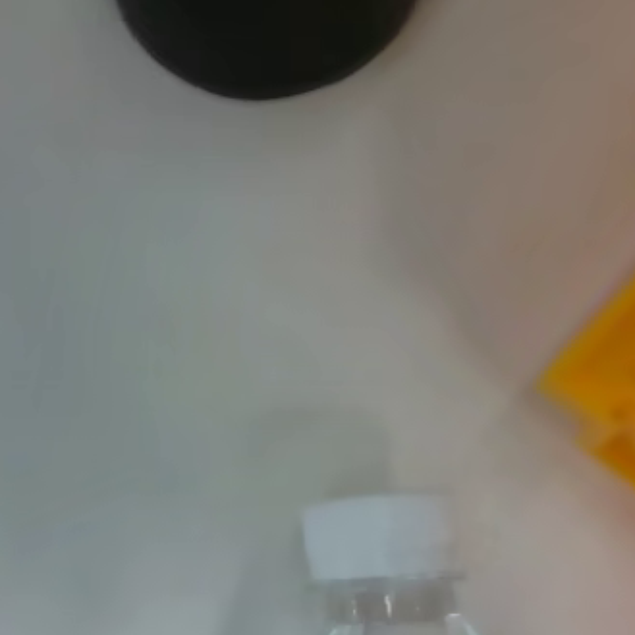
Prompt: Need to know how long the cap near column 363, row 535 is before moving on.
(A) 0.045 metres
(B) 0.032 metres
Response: B

